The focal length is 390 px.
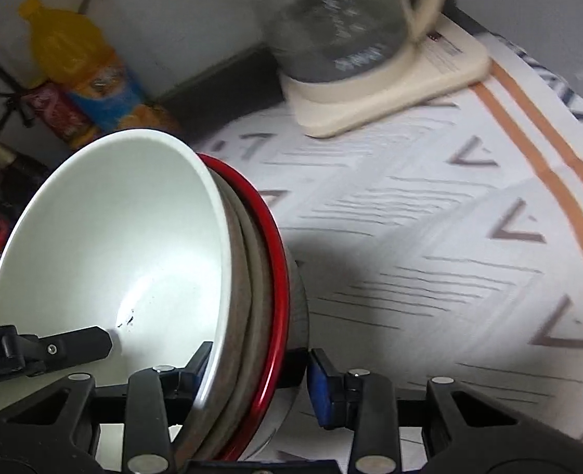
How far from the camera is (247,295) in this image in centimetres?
10.9

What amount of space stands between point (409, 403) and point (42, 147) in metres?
0.592

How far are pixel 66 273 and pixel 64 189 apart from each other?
0.151ft

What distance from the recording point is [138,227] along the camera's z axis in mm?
181

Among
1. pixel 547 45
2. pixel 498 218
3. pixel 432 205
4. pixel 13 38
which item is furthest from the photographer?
pixel 547 45

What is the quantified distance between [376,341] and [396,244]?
7.9 centimetres

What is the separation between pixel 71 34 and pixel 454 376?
1.600 feet

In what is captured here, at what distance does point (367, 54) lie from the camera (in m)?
0.326

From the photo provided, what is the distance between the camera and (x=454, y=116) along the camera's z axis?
34.5cm

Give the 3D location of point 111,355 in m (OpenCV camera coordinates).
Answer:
(-0.094, 0.062, 0.182)

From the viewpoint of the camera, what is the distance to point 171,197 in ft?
0.547

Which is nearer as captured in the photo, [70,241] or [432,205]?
[70,241]

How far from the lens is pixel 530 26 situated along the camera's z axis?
19.60 inches

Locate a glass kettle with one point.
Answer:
(334,7)

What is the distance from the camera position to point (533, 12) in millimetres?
476

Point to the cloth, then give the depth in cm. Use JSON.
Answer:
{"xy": [433, 229], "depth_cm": 29.2}

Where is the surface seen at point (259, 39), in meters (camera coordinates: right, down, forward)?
(-0.039, -0.271, 0.482)

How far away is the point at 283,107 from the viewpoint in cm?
44.7

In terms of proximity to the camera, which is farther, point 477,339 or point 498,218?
point 498,218

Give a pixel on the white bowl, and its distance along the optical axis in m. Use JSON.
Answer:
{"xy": [126, 240], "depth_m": 0.184}
